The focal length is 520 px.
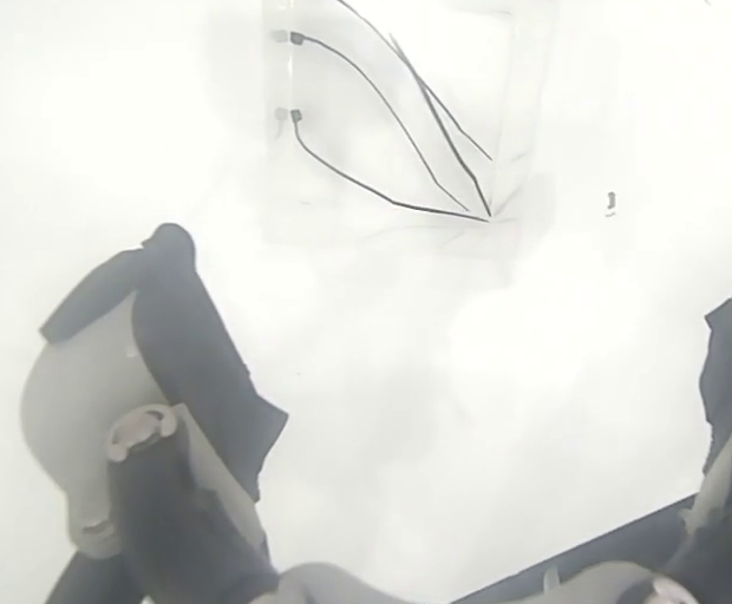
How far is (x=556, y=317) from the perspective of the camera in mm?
254

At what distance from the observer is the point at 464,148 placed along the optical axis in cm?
21.9

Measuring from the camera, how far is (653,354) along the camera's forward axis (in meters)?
0.263

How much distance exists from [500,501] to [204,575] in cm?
26.6

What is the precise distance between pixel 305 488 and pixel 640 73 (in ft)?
0.872

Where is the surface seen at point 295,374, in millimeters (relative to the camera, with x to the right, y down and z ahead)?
(-30, 34, 271)

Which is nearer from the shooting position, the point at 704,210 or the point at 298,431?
the point at 704,210

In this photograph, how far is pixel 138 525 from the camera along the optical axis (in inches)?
3.03

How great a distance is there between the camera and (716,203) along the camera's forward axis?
0.737 feet

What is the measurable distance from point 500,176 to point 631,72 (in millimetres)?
72

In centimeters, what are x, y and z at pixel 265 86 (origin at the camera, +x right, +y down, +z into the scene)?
(-3.7, -8.5, 21.3)

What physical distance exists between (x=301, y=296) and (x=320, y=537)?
14.9 cm

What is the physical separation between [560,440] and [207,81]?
247 millimetres

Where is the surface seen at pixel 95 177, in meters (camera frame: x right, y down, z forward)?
(-0.102, -0.051, 0.232)

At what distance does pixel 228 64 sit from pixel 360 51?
0.050 m

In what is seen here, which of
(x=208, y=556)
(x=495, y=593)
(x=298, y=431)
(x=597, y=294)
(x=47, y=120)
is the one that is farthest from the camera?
(x=495, y=593)

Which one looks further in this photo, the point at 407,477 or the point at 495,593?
the point at 495,593

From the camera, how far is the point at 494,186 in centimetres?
22.6

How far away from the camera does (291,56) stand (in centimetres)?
20.8

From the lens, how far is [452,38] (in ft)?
0.660

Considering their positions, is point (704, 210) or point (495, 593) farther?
point (495, 593)

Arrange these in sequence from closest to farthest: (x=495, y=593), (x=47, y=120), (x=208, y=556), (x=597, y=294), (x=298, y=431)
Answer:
(x=208, y=556)
(x=47, y=120)
(x=597, y=294)
(x=298, y=431)
(x=495, y=593)

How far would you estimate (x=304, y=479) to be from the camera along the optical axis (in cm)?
29.9
